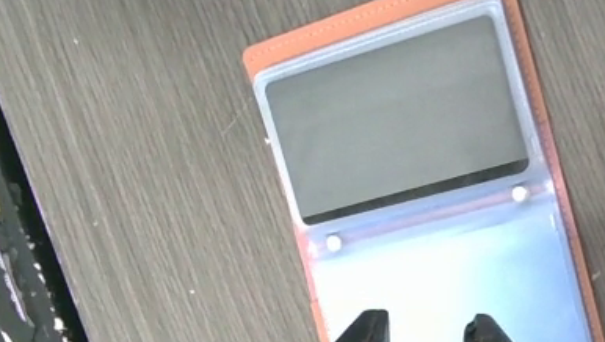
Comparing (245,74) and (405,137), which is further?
(245,74)

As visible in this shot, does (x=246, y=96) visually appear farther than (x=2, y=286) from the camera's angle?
No

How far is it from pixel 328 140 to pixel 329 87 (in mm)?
19

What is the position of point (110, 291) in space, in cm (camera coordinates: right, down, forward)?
(-8.1, 5.2, 30.8)

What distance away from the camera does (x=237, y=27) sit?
281 mm

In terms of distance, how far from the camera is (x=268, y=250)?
277mm

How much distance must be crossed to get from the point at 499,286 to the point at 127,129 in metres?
0.167

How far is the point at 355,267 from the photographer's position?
0.252m

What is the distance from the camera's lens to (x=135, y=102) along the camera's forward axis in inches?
11.86

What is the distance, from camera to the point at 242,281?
282 millimetres

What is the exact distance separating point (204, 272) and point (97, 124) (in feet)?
0.254

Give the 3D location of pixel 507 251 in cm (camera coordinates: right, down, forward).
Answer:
(7.1, 2.8, 22.7)

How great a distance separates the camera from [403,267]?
24.4cm

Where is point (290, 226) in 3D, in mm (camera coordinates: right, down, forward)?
(-4, 22, 273)

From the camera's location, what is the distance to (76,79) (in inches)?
12.32

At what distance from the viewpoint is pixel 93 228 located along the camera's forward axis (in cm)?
31.1

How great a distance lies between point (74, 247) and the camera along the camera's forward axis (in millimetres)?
315

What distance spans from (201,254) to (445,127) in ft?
0.380

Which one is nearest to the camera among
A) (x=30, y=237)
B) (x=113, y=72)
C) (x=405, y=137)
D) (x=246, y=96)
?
(x=405, y=137)

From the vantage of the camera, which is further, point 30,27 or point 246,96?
point 30,27

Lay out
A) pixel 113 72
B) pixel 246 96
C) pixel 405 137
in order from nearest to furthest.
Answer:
pixel 405 137, pixel 246 96, pixel 113 72

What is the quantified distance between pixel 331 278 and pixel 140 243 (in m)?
0.090

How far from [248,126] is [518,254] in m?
0.118
